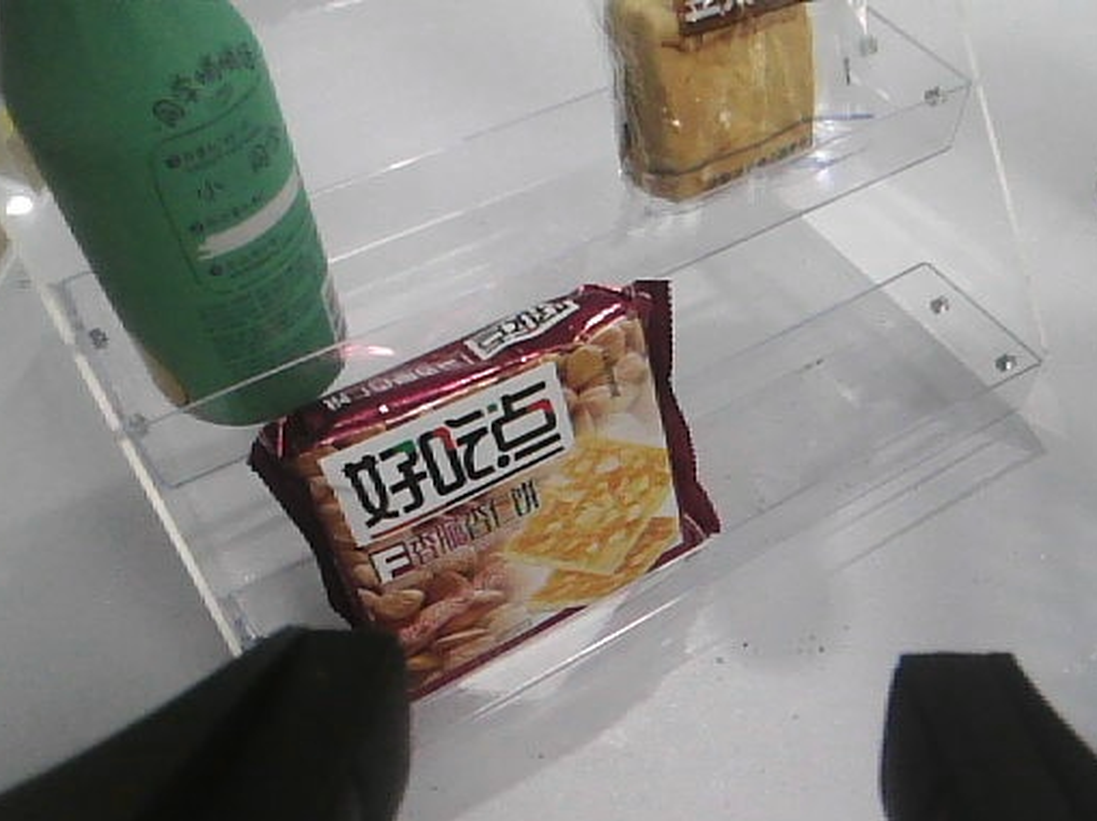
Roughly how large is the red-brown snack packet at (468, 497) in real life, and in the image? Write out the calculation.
Real size ≈ 13.5 cm
Edge pixels: (321, 571), (674, 395)
Size in pixels = √((674 − 321)² + (571 − 395)²) = 394 px
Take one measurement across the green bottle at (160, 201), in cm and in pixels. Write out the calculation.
Real size ≈ 6.3 cm
Edge pixels: (72, 230), (294, 159)
Size in pixels = √((294 − 72)² + (230 − 159)²) = 233 px
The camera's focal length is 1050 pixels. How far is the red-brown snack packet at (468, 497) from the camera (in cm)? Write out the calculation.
Depth = focal length × real size / size in pixels = 1050 × 13.5 / 394 = 36.0 cm
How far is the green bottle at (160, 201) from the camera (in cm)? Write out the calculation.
Depth = focal length × real size / size in pixels = 1050 × 6.3 / 233 = 28.4 cm
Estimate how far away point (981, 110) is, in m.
0.641
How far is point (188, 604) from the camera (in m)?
0.431
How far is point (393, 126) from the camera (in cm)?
62.7
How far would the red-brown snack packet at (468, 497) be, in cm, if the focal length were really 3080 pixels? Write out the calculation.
Depth = focal length × real size / size in pixels = 3080 × 13.5 / 394 = 105.5 cm
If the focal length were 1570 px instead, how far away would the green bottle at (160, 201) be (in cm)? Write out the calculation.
Depth = focal length × real size / size in pixels = 1570 × 6.3 / 233 = 42.5 cm
